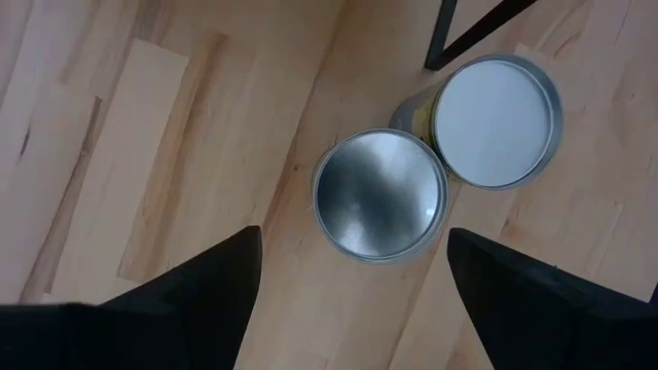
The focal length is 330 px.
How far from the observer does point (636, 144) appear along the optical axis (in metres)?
0.276

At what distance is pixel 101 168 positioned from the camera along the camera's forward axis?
9.73 inches

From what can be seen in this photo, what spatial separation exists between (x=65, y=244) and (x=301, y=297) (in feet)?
0.601

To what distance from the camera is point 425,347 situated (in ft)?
0.904

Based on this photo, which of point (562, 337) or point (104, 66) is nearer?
point (562, 337)

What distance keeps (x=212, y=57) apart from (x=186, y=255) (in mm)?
151

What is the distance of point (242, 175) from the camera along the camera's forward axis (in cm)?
25.5

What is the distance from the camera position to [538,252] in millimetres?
277

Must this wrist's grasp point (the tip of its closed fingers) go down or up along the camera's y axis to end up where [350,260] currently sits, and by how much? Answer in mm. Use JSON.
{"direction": "down", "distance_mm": 39}

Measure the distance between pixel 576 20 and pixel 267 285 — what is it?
1.064 ft

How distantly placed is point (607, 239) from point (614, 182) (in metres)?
0.049

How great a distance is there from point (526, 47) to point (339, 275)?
23.5 cm

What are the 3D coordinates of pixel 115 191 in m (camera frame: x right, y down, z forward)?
(-0.163, 0.003, 0.249)

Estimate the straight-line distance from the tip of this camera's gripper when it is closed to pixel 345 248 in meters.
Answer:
0.062

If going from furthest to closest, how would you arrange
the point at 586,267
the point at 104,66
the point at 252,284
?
1. the point at 586,267
2. the point at 104,66
3. the point at 252,284

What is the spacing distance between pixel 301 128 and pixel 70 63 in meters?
0.175

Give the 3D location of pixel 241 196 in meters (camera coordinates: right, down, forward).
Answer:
(-0.069, 0.007, 0.256)

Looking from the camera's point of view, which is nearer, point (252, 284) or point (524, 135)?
point (252, 284)

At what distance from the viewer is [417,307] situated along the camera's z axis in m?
0.273

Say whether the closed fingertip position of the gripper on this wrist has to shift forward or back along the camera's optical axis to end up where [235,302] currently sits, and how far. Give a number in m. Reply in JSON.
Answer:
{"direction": "back", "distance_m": 0.027}

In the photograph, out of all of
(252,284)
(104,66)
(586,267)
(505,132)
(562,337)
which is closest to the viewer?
(562,337)

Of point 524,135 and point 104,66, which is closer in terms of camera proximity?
point 524,135

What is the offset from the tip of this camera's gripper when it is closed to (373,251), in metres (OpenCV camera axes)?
(0.012, 0.014, 0.063)

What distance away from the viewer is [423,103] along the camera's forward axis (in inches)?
7.33

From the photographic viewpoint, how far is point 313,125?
256mm

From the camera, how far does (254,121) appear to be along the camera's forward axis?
25.3 cm

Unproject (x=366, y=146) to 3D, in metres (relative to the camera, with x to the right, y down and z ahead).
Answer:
(0.018, -0.021, 0.165)
